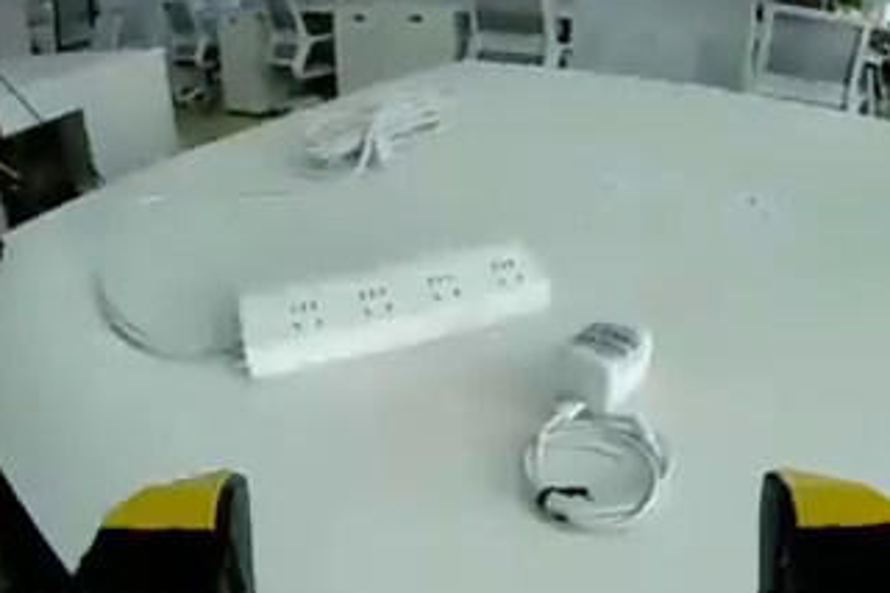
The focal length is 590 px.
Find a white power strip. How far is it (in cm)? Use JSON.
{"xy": [424, 302], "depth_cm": 36.5}
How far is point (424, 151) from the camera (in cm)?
70.0
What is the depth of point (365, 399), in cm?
31.6
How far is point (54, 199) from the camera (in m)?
1.660
